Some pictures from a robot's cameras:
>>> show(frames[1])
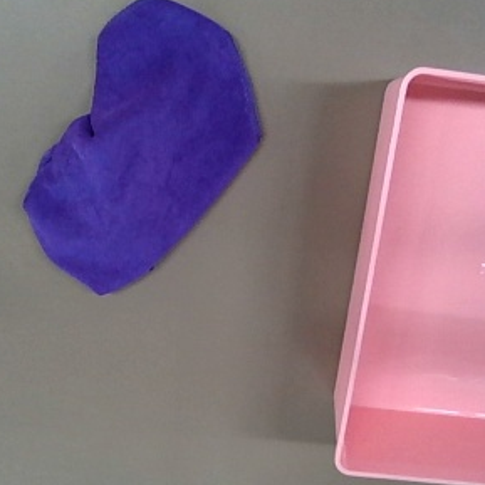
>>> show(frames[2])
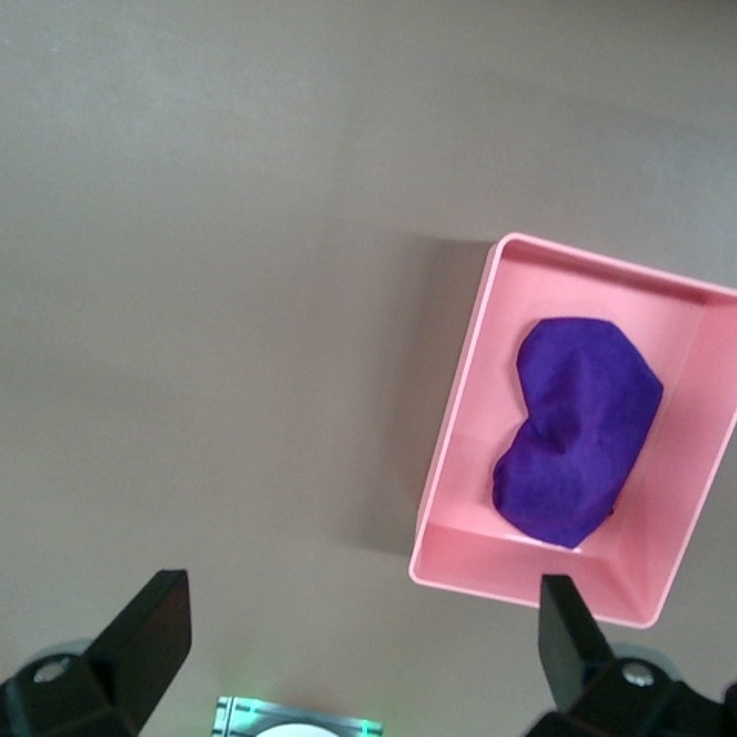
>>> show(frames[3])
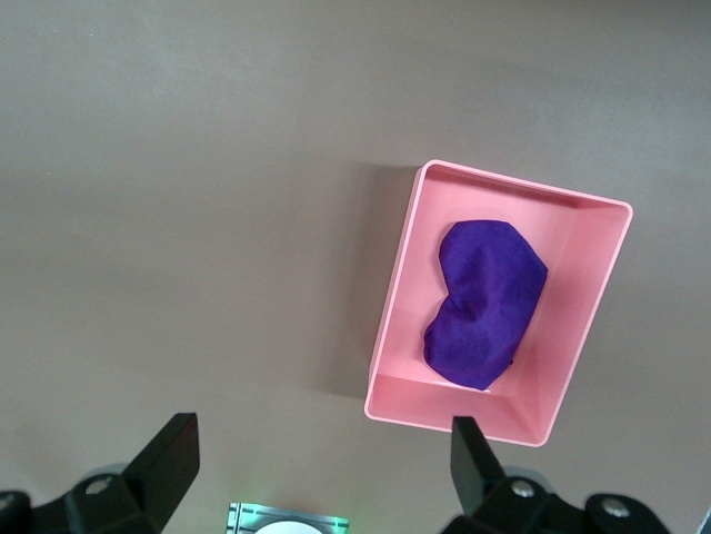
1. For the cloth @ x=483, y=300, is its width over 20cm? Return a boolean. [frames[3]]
False
